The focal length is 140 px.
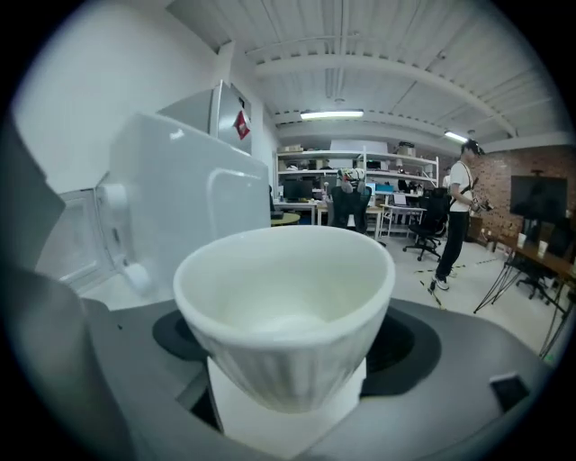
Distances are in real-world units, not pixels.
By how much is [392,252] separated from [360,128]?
3.157 meters

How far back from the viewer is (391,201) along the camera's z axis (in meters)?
2.592

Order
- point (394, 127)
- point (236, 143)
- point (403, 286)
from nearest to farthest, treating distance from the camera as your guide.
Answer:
point (236, 143), point (403, 286), point (394, 127)

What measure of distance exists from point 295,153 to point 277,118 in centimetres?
122.2

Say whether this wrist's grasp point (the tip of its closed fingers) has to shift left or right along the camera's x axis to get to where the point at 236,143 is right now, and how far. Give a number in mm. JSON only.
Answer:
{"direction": "left", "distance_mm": 289}

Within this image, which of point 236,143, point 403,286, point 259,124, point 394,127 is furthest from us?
point 394,127

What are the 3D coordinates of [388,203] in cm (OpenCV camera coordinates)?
(226.4, -58.9, 267.8)

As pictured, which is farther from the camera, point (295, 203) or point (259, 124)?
point (295, 203)

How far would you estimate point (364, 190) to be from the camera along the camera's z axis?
1520 millimetres

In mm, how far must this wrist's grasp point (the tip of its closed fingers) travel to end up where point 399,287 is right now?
2089

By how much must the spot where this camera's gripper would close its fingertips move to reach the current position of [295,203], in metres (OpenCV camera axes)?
(0.135, -0.537, 2.504)

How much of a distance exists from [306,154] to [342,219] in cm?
197.8

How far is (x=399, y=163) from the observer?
2.533 metres

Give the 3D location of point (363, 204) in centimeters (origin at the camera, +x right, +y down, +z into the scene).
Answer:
(95.4, -30.9, 161.3)

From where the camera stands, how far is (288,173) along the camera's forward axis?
3.025m

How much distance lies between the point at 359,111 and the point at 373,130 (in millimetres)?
1311

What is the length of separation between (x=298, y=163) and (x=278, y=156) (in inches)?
28.59

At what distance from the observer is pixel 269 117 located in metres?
2.716

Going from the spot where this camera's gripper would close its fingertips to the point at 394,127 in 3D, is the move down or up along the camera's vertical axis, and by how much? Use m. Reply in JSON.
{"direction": "up", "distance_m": 2.758}

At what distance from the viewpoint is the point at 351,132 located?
2942mm

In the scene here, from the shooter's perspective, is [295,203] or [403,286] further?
[295,203]

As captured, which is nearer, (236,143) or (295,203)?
(236,143)

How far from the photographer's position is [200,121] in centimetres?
46.8

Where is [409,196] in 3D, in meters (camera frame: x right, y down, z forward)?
(2.950, -0.784, 2.632)

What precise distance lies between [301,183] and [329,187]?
637 millimetres

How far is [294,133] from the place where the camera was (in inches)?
129.13

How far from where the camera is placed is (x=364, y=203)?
1.617 meters
